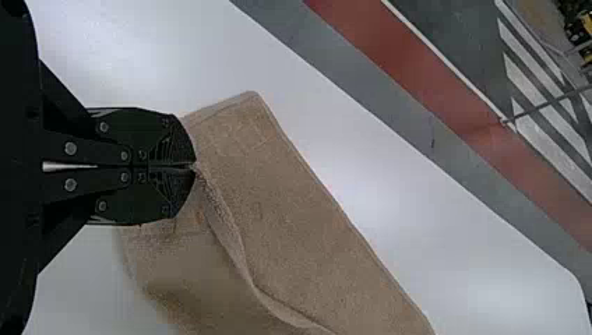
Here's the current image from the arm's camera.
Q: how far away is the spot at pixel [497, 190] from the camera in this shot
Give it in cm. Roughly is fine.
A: 250 cm
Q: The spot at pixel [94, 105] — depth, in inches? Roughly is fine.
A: 11 in
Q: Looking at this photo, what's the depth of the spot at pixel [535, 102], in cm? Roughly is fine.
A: 407 cm
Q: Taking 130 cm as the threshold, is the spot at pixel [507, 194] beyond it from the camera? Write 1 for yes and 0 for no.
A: 1
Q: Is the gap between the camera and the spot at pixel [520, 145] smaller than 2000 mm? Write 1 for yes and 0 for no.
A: 0
